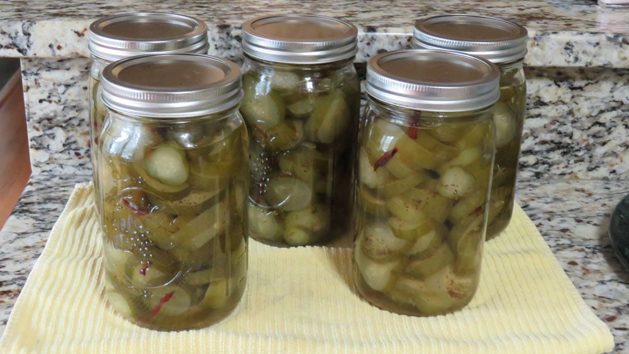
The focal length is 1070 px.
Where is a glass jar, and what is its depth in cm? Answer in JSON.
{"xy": [173, 190], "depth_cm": 70.0}
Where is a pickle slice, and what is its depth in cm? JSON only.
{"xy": [202, 227], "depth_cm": 71.9}
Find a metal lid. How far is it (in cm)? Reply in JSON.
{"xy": [172, 85], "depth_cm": 70.2}
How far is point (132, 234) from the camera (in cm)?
72.1
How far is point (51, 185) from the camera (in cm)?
97.0
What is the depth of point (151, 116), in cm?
67.6
